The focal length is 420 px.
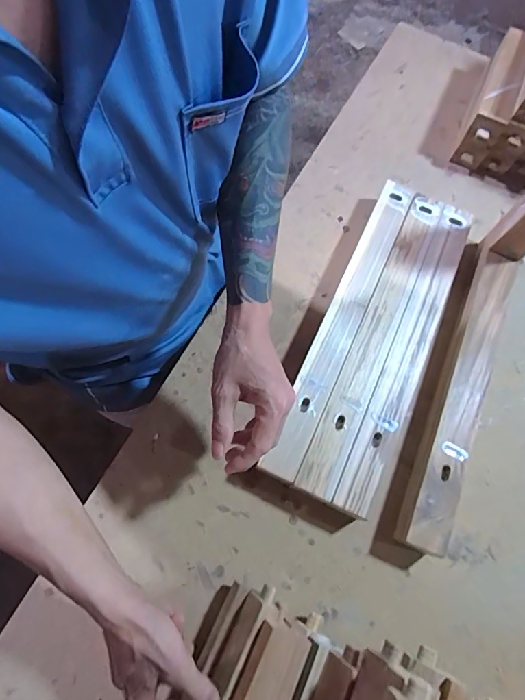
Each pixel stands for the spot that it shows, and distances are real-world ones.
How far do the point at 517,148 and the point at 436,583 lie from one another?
2.053 ft

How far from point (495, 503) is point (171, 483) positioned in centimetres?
40.1

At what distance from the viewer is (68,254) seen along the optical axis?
0.930ft

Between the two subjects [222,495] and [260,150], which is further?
[222,495]

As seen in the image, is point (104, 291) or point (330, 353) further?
point (330, 353)

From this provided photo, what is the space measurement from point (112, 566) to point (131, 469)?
0.15 metres

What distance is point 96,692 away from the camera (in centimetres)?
43.9

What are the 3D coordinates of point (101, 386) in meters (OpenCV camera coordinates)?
(-0.208, 0.047, 0.545)

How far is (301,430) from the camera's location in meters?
0.49

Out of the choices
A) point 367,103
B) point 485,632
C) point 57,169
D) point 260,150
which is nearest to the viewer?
point 57,169

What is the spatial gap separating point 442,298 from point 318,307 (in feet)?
0.55

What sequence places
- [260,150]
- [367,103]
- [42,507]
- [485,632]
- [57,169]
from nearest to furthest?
[57,169]
[42,507]
[260,150]
[485,632]
[367,103]

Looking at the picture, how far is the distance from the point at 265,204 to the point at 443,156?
1.552ft

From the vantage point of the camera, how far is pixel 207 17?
235 millimetres

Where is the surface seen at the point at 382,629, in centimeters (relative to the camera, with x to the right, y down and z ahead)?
(13.4, 31.2, 47.0)

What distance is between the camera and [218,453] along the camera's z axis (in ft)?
1.27

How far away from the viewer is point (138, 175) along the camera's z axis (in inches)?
10.71

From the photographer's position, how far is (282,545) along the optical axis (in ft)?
1.61

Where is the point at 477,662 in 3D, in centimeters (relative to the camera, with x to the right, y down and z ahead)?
(23.7, 34.6, 46.5)

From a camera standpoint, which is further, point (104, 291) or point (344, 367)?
point (344, 367)

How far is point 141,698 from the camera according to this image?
37.3 cm

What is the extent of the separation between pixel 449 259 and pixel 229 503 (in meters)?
0.44

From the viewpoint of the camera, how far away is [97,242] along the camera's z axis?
0.959ft
